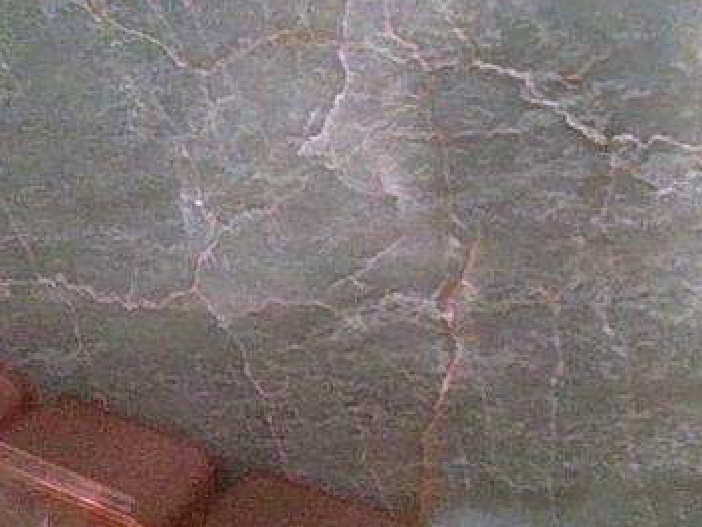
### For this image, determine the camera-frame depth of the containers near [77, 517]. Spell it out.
Eight centimetres

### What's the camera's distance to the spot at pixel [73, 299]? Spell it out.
Eleven centimetres

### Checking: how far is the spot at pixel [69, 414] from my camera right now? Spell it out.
Ten centimetres

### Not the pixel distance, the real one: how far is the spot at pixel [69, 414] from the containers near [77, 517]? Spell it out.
Two centimetres

